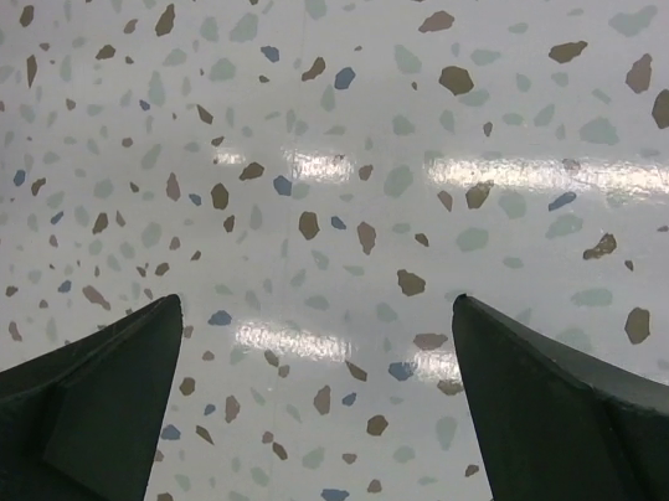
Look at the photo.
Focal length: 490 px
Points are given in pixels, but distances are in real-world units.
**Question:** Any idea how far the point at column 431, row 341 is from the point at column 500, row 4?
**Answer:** roughly 207 millimeters

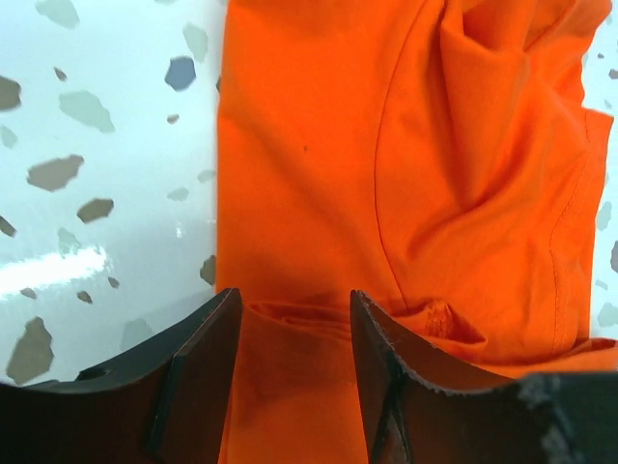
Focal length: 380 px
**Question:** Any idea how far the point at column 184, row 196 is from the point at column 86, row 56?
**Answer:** roughly 69 millimeters

